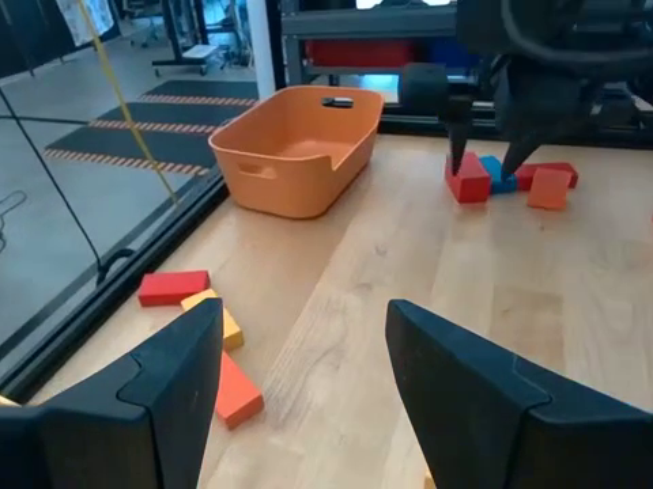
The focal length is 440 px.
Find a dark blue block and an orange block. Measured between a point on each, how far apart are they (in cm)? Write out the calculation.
Dark blue block: at (501, 188), depth ≈ 46.2 cm
Orange block: at (547, 197), depth ≈ 42.7 cm
Gap across the image ≈ 3.0 cm
Depth gap = 46.2 − 42.7 = 3.5 cm
Distance = √(gap across the image² + depth gap²) = √(3.0² + 3.5²) = 4.6 cm
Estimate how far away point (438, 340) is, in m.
0.081
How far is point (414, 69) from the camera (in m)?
0.396
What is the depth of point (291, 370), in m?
0.320
